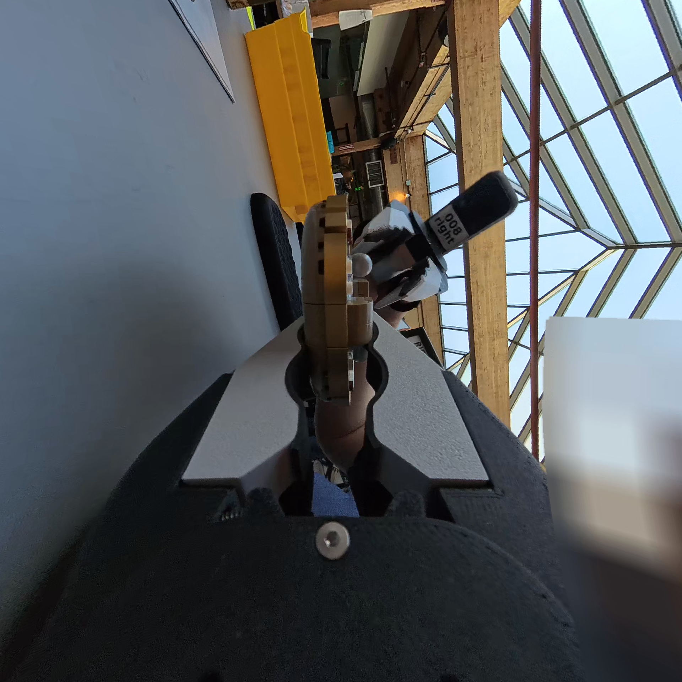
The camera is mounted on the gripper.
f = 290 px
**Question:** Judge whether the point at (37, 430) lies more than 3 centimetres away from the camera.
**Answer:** yes

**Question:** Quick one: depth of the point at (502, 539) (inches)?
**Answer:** 2.1 inches.

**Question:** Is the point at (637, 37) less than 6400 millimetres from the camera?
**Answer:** yes

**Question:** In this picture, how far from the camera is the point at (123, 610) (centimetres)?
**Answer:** That's 4.3 centimetres.

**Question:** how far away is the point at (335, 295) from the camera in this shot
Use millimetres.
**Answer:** The camera is 99 millimetres from the point at (335, 295).

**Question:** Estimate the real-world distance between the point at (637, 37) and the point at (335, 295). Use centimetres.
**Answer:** I get 596.3 centimetres.

